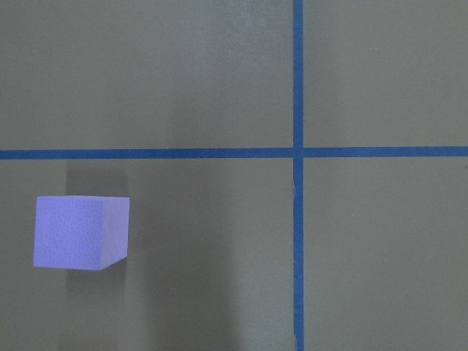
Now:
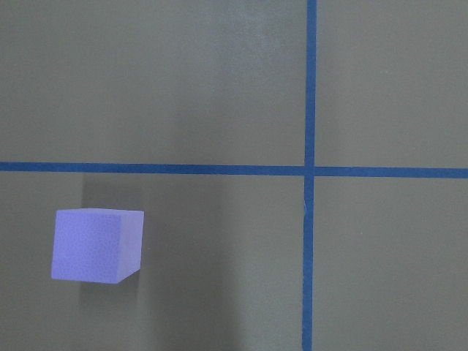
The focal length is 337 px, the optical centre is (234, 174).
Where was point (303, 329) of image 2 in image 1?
[294, 314]
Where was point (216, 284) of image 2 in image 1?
[205, 270]
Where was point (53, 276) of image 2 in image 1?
[35, 264]
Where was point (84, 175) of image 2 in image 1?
[68, 161]
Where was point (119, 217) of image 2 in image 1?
[101, 202]
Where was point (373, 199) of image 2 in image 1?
[364, 180]
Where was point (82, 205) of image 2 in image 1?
[66, 192]
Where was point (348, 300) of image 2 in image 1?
[340, 284]
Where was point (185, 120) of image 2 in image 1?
[169, 103]
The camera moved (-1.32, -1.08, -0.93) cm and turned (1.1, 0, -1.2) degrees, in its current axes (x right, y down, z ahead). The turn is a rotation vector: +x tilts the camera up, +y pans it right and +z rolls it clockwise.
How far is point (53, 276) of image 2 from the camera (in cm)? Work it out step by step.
In image 1: (35, 264)
Lens distortion: small
With the camera's turn undone = (35, 264) rotated by (-1.1, 0, 1.2) degrees = (32, 267)
Disparity in x = 32 − 53 = -21 px
Pixels from centre = 32 − 234 = -202 px
Depth = (focal length × move right − pixels from centre × move ahead) / disparity = (337 × (-1.32) − (-202) × (-0.93)) / (-21) = (-444.84 − 187.86) / (-21) = -632.7 / (-21) = 30.1 cm
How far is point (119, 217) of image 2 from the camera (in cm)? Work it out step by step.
In image 1: (101, 202)
Lens distortion: small
With the camera's turn undone = (101, 202) rotated by (-1.1, 0, 1.2) degrees = (100, 206)
Disparity in x = 100 − 119 = -19 px
Pixels from centre = 100 − 234 = -134 px
Depth = (focal length × move right − pixels from centre × move ahead) / disparity = (337 × (-1.32) − (-134) × (-0.93)) / (-19) = (-444.84 − 124.62) / (-19) = -569.46 / (-19) = 30.0 cm
